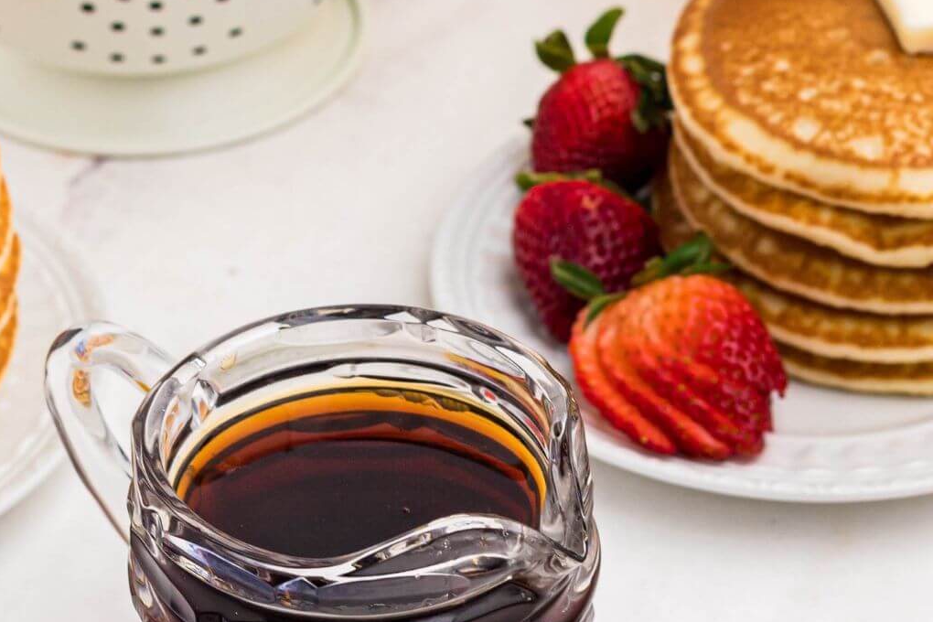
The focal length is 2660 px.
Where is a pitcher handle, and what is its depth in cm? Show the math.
Location: (94, 413)
Edge pixels: (97, 323), (122, 538)
Size in pixels = √((122 − 97)² + (538 − 323)²) = 216 px
Actual size ≈ 3.8 cm
Distance from the camera = focal length × actual size / size in pixels = 2660 × 3.8 / 216 = 46.8 cm
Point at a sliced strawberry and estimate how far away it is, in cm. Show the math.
Location: (675, 380)
Edge pixels: (621, 321), (743, 453)
Size in pixels = √((743 − 621)² + (453 − 321)²) = 180 px
Actual size ≈ 3.6 cm
Distance from the camera = focal length × actual size / size in pixels = 2660 × 3.6 / 180 = 53.2 cm
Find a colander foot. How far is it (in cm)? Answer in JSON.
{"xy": [158, 95], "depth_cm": 65.5}
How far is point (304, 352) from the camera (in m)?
0.46
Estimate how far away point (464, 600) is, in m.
0.42
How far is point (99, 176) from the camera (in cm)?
64.5
